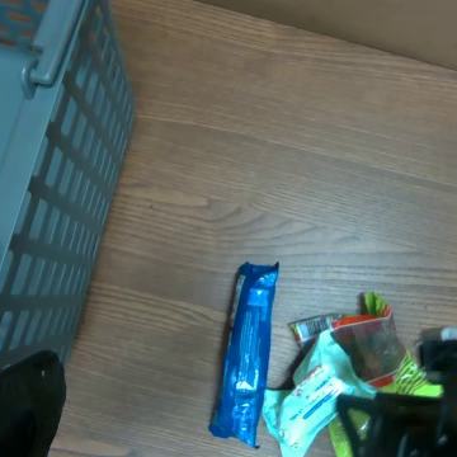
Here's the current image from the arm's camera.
How far away does the green packet at (301, 408) sit from the point where this was shot?

40.3 centimetres.

As the gripper's camera sees it, which way, up or down, to aim at the blue packet at (236, 418)?

Down, toward the blue packet at (236, 418).

Tell me how much farther the gripper must advance to line up with the blue packet at (236, 418).

22.1 centimetres more.

Lateral offset, tool tip to the green packet at (301, 408)?

My estimate is 2.6 centimetres to the right.

